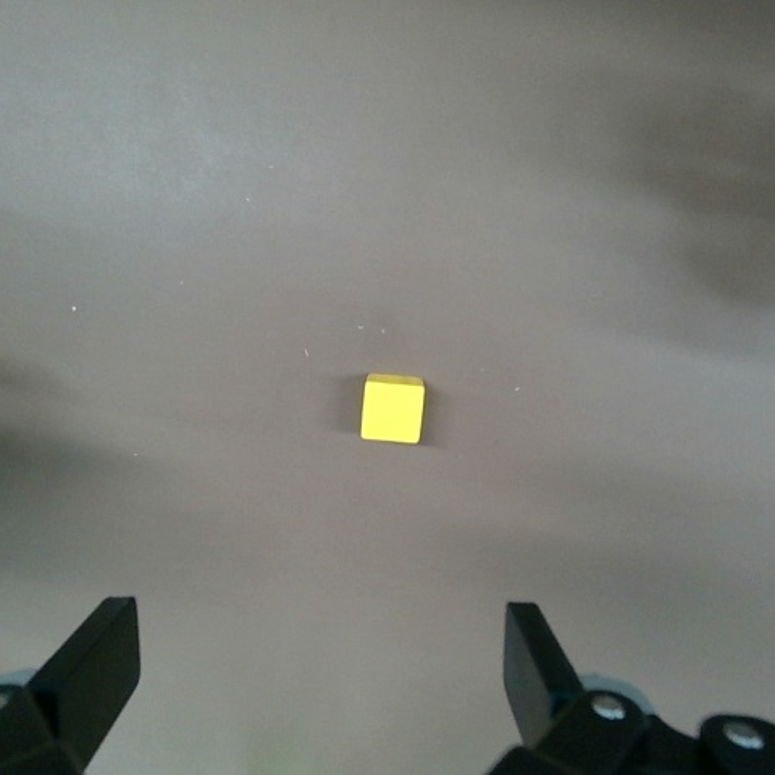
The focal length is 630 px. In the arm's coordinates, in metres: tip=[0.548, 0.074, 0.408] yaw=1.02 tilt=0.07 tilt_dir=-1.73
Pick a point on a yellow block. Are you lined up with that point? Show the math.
Yellow block: at (391, 410)
Where the gripper would land: (381, 400)
Gap right in the image ≈ 0.008 m
Gap up in the image ≈ -0.009 m
Image right, in the arm's axes = (cos(yaw), sin(yaw)) = (cos(1.02), sin(1.02)) = (0.523, 0.852)
Image up, in the arm's axes = (-sin(yaw), cos(yaw)) = (-0.852, 0.523)
Move = gap right × image right + gap up × image up = 0.008 × (0.523, 0.852) + (-0.009) × (-0.852, 0.523) = (0.012, 0.002) m
New position = tip + move = (0.548, 0.074) + (0.012, 0.002) = (0.560, 0.076) m
Length of the move = √(0.012² + 0.002²) = 0.012 m
Lined up (within 0.02 m)? 0.012 < 0.02, so yes
